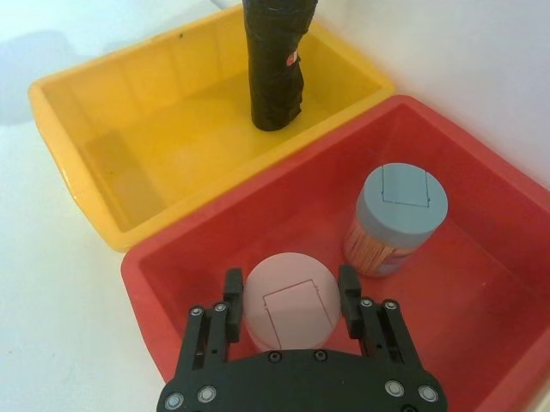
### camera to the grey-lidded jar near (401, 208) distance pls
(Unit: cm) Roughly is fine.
20 cm.

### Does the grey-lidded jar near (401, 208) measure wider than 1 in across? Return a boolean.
True

